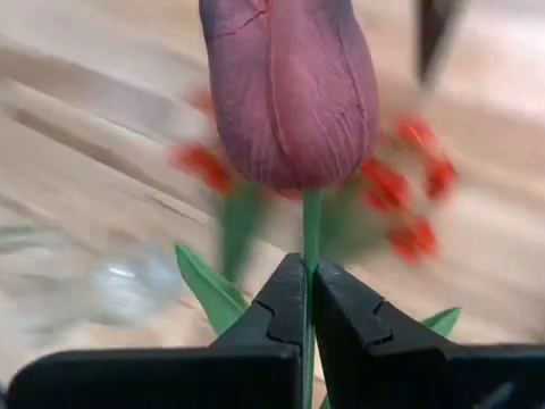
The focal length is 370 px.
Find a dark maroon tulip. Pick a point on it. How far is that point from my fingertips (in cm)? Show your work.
Where the fingertips would meet: pixel (314, 268), depth ≈ 10.9 cm
Dark maroon tulip: pixel (292, 92), depth ≈ 8.1 cm
Forward = object depth - fingertip depth = 8.1 - 10.9 = -2.8 cm
Right of the fingertips ≈ -0.7 cm
Down from the fingertips ≈ -4.3 cm
Distance = √(forward² + right² + down²) = √((-2.8)² + (-0.7)² + (-4.3)²) = 5.2 cm
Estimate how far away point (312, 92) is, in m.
0.081
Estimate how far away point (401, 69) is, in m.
0.286
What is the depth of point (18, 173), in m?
0.427
